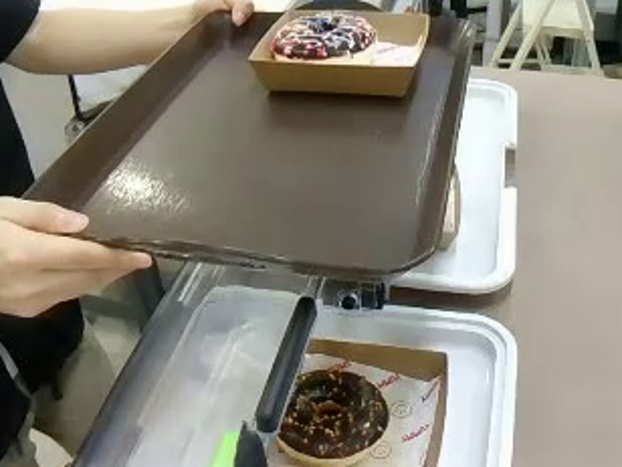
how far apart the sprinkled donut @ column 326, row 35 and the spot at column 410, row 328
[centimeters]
27.3 centimeters
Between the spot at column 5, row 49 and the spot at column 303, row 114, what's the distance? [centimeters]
35.7 centimeters
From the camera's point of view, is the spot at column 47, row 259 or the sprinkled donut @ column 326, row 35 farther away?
the sprinkled donut @ column 326, row 35
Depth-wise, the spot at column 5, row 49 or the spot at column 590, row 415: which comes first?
the spot at column 590, row 415
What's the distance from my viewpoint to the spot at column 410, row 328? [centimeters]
65.3 centimeters
